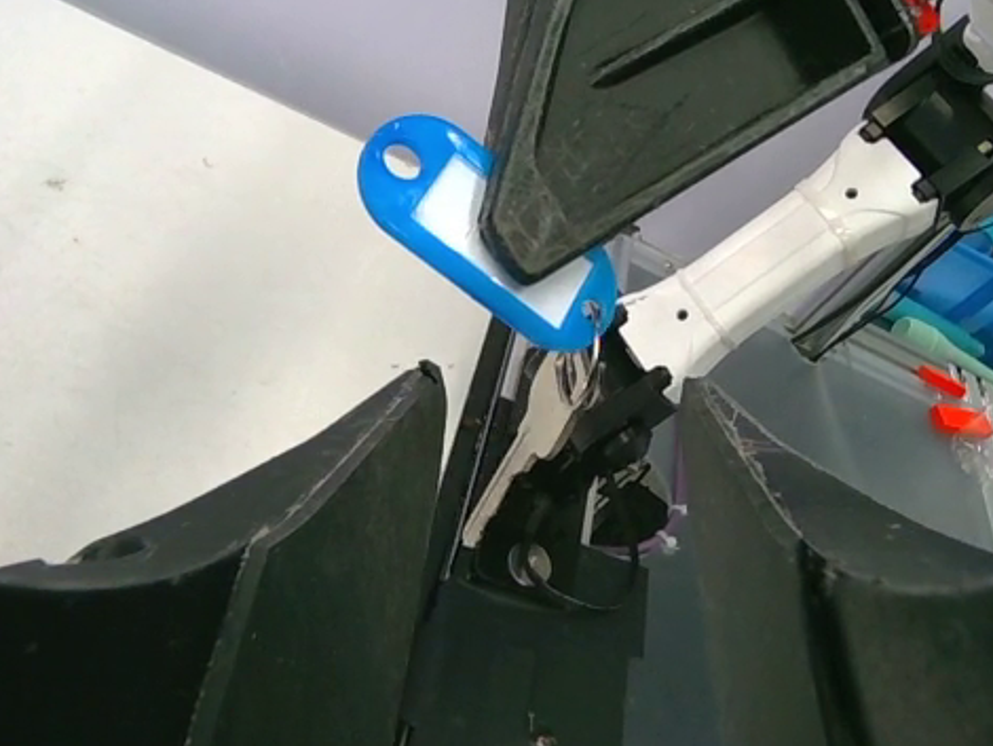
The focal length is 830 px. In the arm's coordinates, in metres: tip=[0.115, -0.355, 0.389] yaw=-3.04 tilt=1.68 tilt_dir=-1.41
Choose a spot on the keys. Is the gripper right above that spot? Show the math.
Keys: at (522, 459)
Where the gripper would land: (557, 390)
Error right in the picture ≈ 0.122 m (measured in the arm's xy plane; from this camera angle, the point appears left of the landing spot)
Error up in the picture ≈ 0.231 m (measured in the arm's xy plane; from this camera angle, the point appears below the landing spot)
Picture right, in the arm's axes = (cos(yaw), sin(yaw)) = (cos(-3.04), sin(-3.04)) = (-0.995, -0.101)
Picture up, in the arm's axes = (-sin(yaw), cos(yaw)) = (0.101, -0.995)
Move = error right · picture right + error up · picture up = 0.122 · (-0.995, -0.101) + 0.231 · (0.101, -0.995) = (-0.098, -0.242) m
Goal = tip + move = (0.115, -0.355) + (-0.098, -0.242) = (0.017, -0.597) m
Distance to move = √((-0.098)² + (-0.242)²) = 0.261 m
Lined up (within 0.02 m)? 0.261 ≥ 0.02, so no
